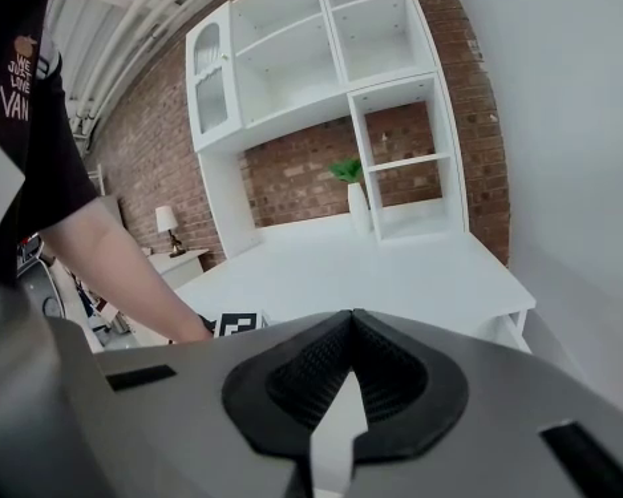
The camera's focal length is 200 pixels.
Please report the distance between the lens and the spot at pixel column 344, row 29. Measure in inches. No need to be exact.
The spot at pixel column 344, row 29 sits about 19 inches away.

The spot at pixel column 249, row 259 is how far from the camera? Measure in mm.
Maybe 910 millimetres.

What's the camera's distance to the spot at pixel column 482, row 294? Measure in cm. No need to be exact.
The camera is 29 centimetres from the spot at pixel column 482, row 294.

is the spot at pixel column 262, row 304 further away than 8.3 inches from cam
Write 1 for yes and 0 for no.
1

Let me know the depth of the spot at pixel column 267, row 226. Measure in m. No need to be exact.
Approximately 1.20 metres.

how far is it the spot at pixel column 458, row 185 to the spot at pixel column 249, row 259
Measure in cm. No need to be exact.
About 87 centimetres apart.

